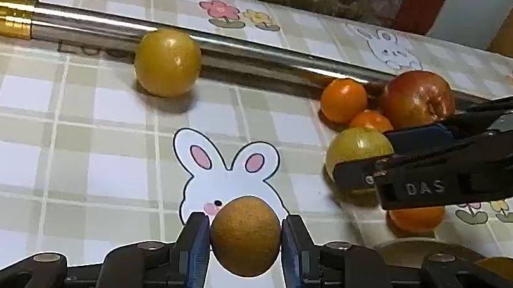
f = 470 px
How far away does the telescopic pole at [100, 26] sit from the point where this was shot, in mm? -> Around 331 mm.
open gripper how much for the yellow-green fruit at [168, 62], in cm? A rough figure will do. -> I'd estimate 5 cm.
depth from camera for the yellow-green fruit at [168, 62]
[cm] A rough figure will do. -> Depth: 31 cm.
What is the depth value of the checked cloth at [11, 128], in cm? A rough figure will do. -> Around 26 cm.
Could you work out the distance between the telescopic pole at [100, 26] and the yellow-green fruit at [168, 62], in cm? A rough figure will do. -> Roughly 7 cm in a straight line.
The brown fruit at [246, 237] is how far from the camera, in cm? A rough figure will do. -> Estimated at 14 cm.
